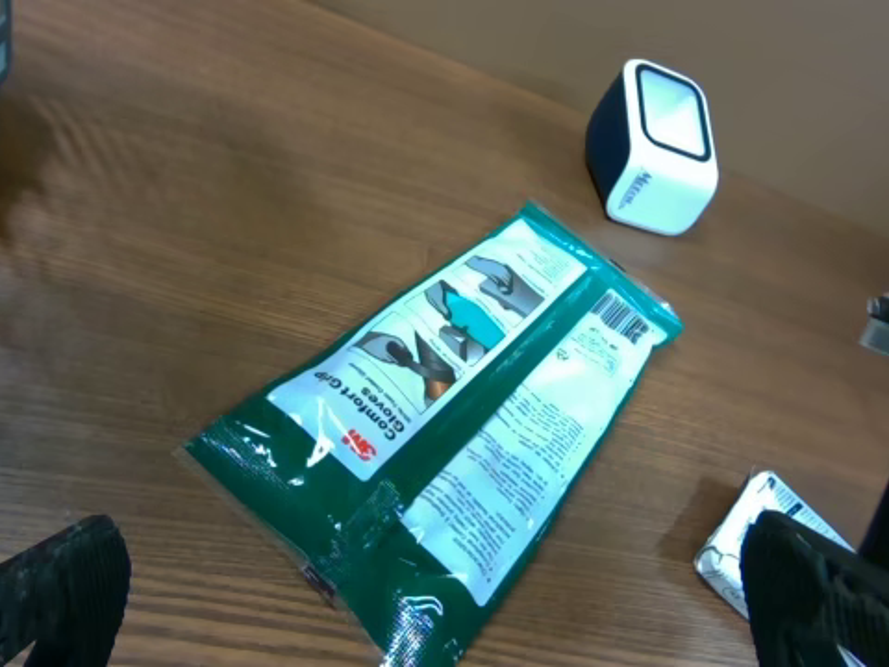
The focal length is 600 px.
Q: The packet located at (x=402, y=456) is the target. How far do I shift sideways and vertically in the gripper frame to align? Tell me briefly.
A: The gripper should go 0.6 in left and 3.7 in down.
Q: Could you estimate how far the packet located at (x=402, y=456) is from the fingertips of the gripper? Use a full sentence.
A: Measured at the fingertips, my distance to the packet located at (x=402, y=456) is 6.9 in.
